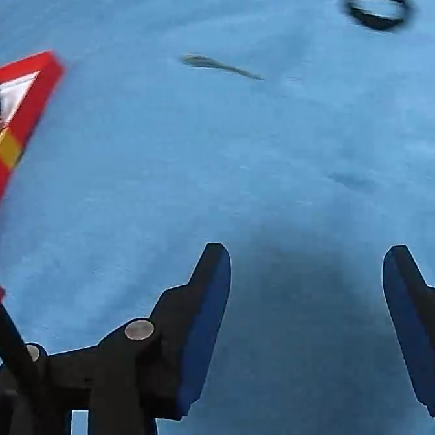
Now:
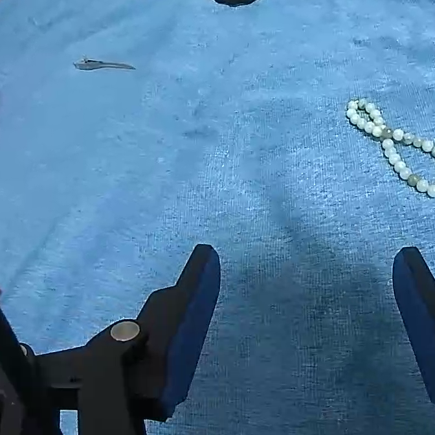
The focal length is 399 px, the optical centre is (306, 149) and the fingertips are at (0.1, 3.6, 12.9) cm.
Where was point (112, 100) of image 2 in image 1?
[233, 115]
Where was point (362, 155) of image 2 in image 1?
out of view
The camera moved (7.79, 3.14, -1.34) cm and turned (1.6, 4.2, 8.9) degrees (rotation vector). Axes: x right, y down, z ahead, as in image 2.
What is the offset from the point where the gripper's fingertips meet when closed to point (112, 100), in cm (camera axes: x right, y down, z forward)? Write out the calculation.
Same point in image 1: (233, 115)
Lens distortion: too large to triangulate
Depth by eye ~ 28.8 cm
Right of the camera ~ -15.4 cm
Down from the camera ~ -3.9 cm
Offset = (right, down, depth) - fingertips = (-15.4, -3.9, 28.8) - (0.1, 3.6, 12.9) = (-15.5, -7.5, 15.9) cm
If I closed now, would that point be between the fingertips? no
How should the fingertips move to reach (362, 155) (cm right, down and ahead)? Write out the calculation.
Same point in image 1: out of view, so can't triangulate
Depth by eye ~ 20.0 cm
Right of the camera = (x - centre x) * depth / focal length = (362 - 306) * 20.0 / 399 = 2.8 cm
Down from the camera = (y - centre y) * depth / focal length = (155 - 149) * 20.0 / 399 = 0.3 cm
Offset = (right, down, depth) - fingertips = (2.8, 0.3, 20.0) - (0.1, 3.6, 12.9) = (2.7, -3.3, 7.1) cm
If I closed now, would that point be between the fingertips? no
